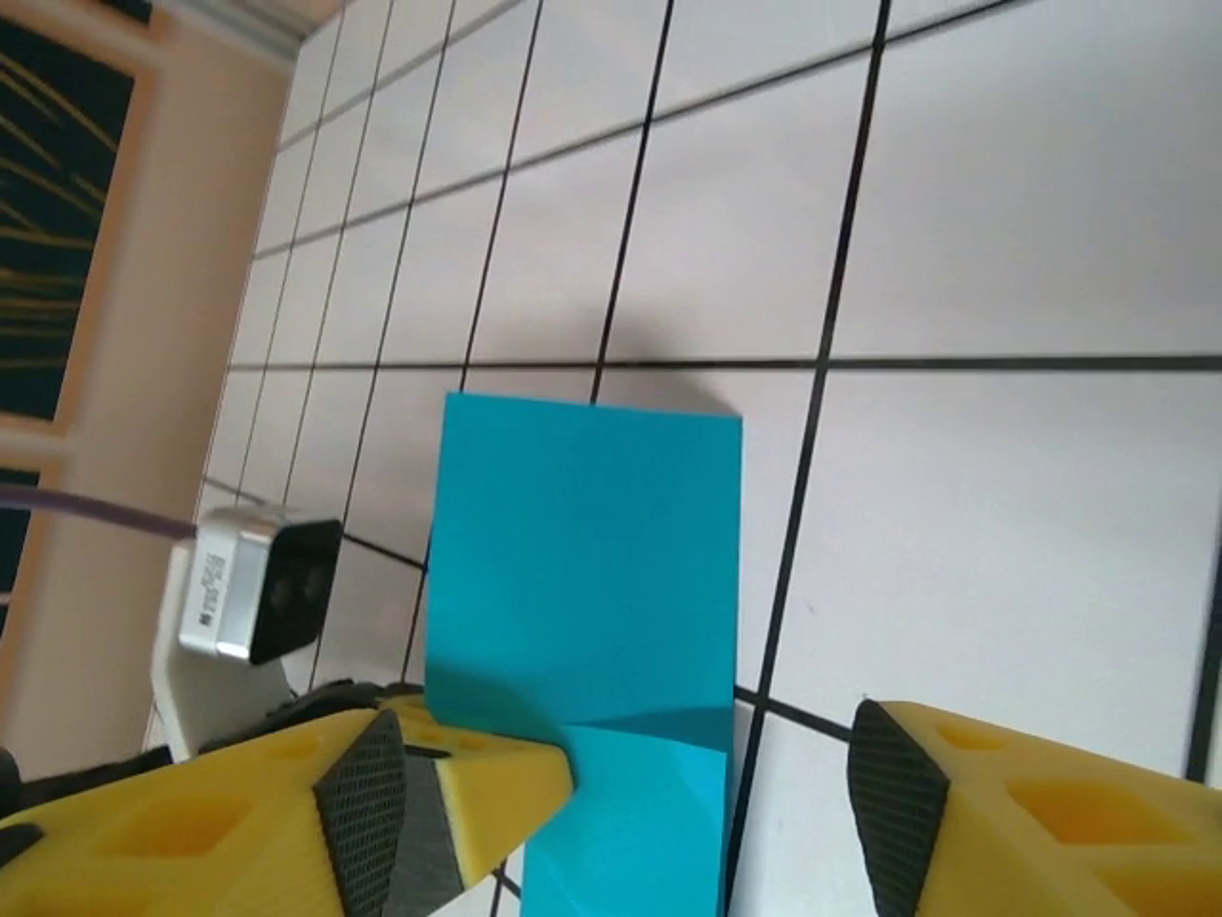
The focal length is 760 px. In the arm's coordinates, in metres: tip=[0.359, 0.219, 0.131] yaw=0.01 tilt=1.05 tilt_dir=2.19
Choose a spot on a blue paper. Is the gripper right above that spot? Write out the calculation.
Blue paper: pixel (583, 572)
Where the gripper would land: (996, 728)
Error right in the image ≈ -0.101 m
Error up in the image ≈ 0.046 m
Image right, in the arm's axes = (cos(yaw), sin(yaw)) = (cos(0.01), sin(0.01)) = (1.000, 0.010)
Image up, in the arm's axes = (-sin(yaw), cos(yaw)) = (-0.010, 1.000)
Move = error right × image right + error up × image up = -0.101 × (1.000, 0.010) + 0.046 × (-0.010, 1.000) = (-0.101, 0.045) m
New position = tip + move = (0.359, 0.219) + (-0.101, 0.045) = (0.258, 0.264) m
Distance to move = √((-0.101)² + 0.045²) = 0.111 m
Lined up (within 0.02 m)? 0.111 ≥ 0.02, so no
